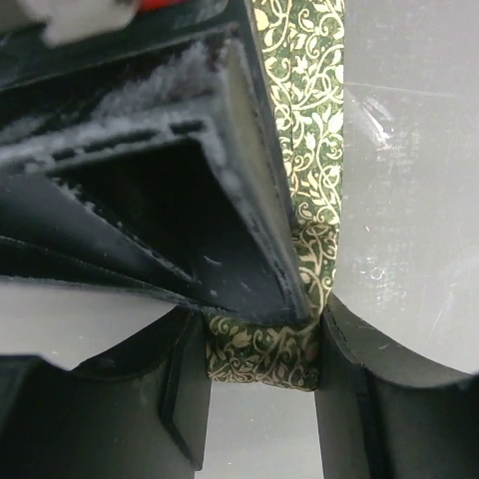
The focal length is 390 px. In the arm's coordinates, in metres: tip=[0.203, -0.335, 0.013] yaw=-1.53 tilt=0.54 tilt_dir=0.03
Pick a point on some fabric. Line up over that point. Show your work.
Fabric: pixel (299, 30)
Where the gripper would land: (262, 290)
Offset right in the picture ≈ 0.013 m
Offset up in the picture ≈ 0.089 m
Picture right, in the arm's axes = (cos(yaw), sin(yaw)) = (cos(-1.53), sin(-1.53)) = (0.041, -0.999)
Picture up, in the arm's axes = (-sin(yaw), cos(yaw)) = (0.999, 0.041)
Move = offset right × picture right + offset up × picture up = 0.013 × (0.041, -0.999) + 0.089 × (0.999, 0.041) = (0.089, -0.009) m
Target = tip + move = (0.203, -0.335) + (0.089, -0.009) = (0.292, -0.344) m
Length of the move = √(0.089² + (-0.009)²) = 0.089 m
Lined up to begin with (within 0.02 m)? 0.089 ≥ 0.02, so no
